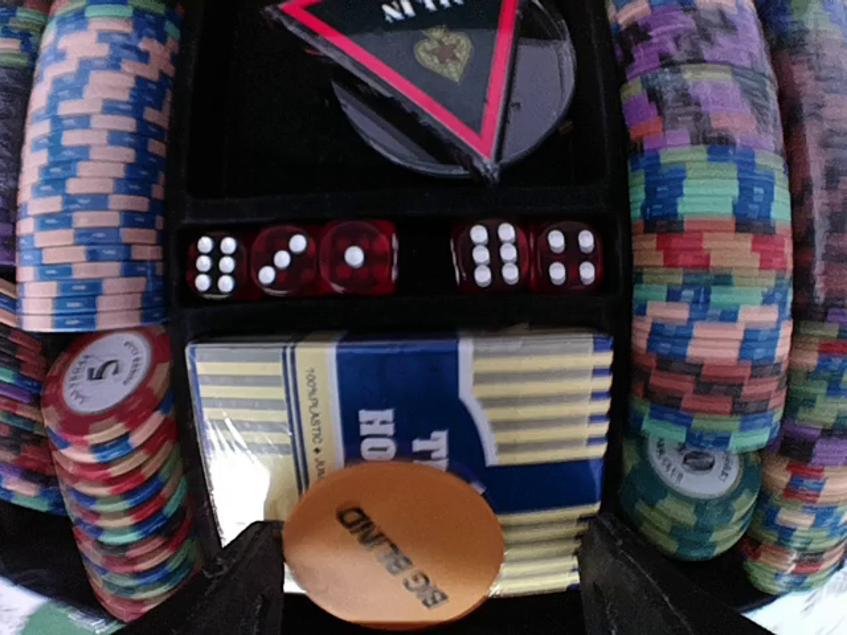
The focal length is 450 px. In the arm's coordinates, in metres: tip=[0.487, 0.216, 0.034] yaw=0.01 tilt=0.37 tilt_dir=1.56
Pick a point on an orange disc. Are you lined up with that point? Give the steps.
Orange disc: at (392, 543)
Where the gripper would land: (431, 545)
Offset right in the image ~ -0.009 m
Offset up in the image ~ 0.005 m
Image right, in the arm's axes = (cos(yaw), sin(yaw)) = (cos(0.01), sin(0.01)) = (1.000, 0.010)
Image up, in the arm's axes = (-sin(yaw), cos(yaw)) = (-0.010, 1.000)
Move = offset right * image right + offset up * image up = -0.009 * (1.000, 0.010) + 0.005 * (-0.010, 1.000) = (-0.009, 0.005) m
New position = tip + move = (0.487, 0.216) + (-0.009, 0.005) = (0.478, 0.221) m
Length of the move = sqrt((-0.009)**2 + 0.005**2) = 0.010 m
Lined up (within 0.02 m)? 0.010 < 0.02, so yes
